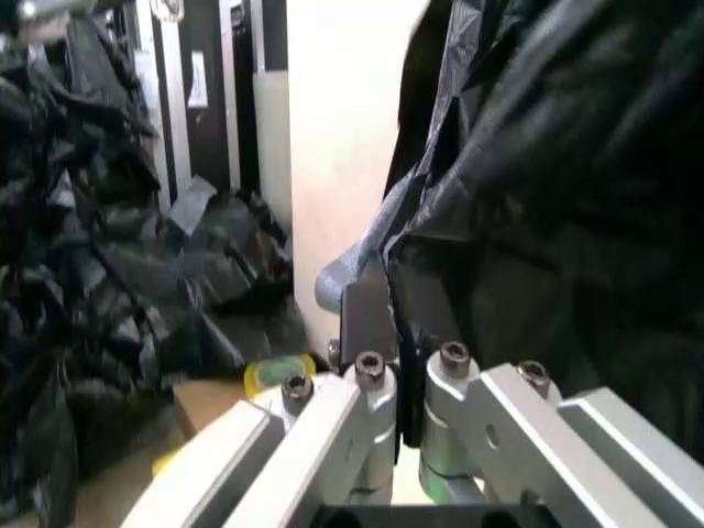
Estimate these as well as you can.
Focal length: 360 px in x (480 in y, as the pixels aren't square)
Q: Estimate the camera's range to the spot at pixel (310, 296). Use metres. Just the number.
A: 0.751
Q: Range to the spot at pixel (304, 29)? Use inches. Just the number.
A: 25.0
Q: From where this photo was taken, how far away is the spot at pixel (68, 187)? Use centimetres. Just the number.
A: 75.1
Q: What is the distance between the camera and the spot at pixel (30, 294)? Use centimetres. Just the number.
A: 61.9
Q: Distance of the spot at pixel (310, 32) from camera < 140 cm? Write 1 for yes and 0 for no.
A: 1
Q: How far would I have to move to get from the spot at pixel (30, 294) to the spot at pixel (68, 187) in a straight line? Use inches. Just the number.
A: 8.3
